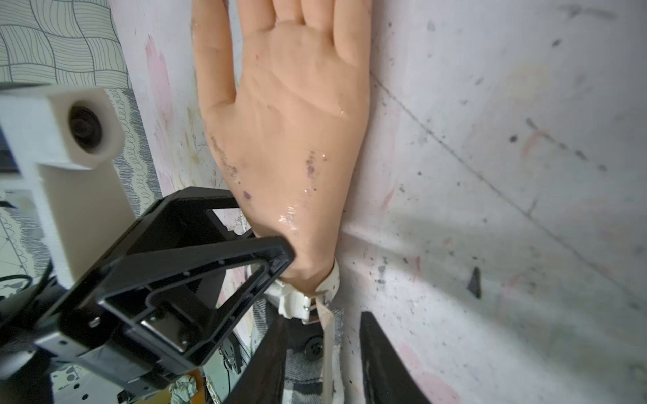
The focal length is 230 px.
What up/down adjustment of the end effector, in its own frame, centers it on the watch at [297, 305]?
0.021 metres down
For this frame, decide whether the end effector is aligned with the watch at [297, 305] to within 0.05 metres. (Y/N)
Y
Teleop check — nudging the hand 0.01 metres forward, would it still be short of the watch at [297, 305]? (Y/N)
Y
